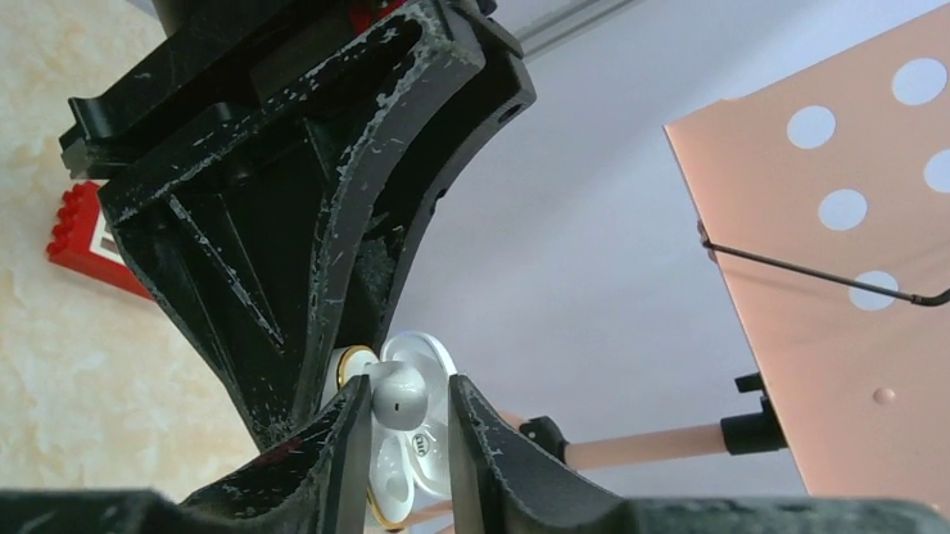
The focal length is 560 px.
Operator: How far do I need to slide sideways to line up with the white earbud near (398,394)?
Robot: 0.003 metres to the left
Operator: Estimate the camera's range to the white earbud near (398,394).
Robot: 0.148 metres
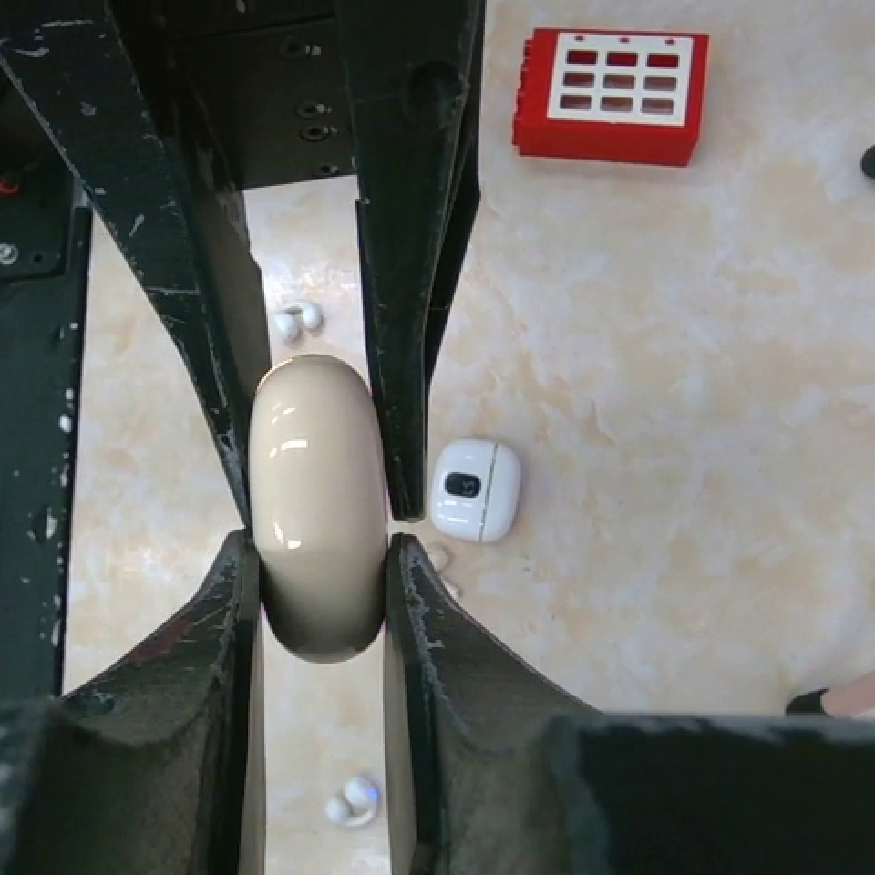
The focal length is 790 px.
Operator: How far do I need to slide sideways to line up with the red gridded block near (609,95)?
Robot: 0.145 metres to the right
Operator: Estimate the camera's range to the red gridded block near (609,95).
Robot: 0.433 metres
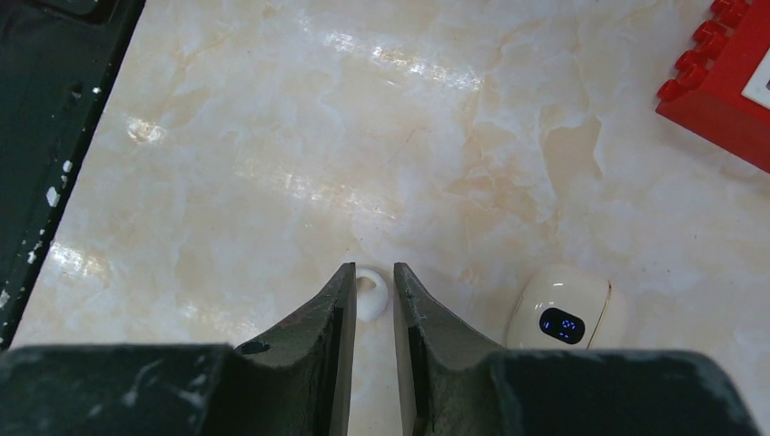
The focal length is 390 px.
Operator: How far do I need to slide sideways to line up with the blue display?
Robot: 0.079 metres to the right
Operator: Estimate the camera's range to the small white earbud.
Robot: 0.197 metres
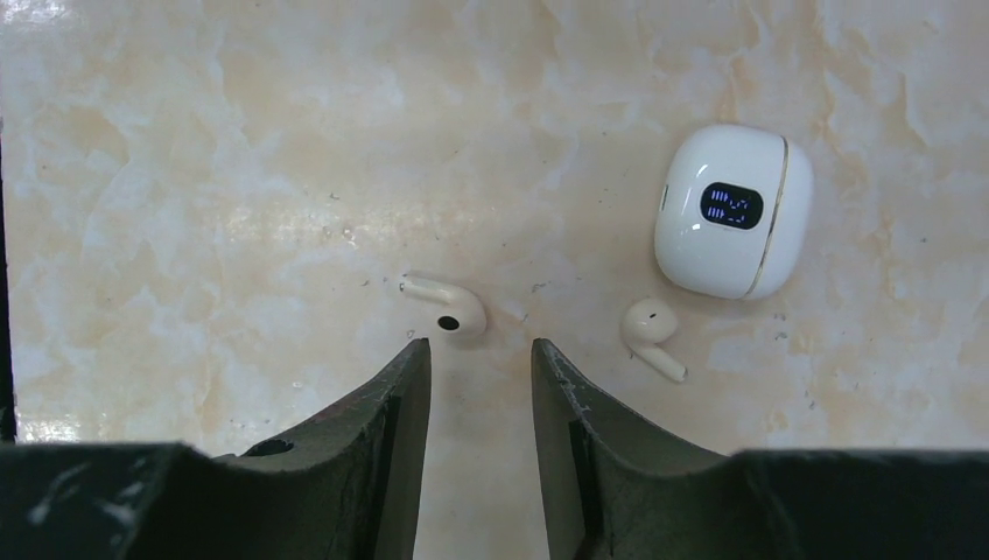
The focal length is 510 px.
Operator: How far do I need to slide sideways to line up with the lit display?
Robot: 0.076 metres to the right
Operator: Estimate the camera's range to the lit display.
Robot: 0.151 metres
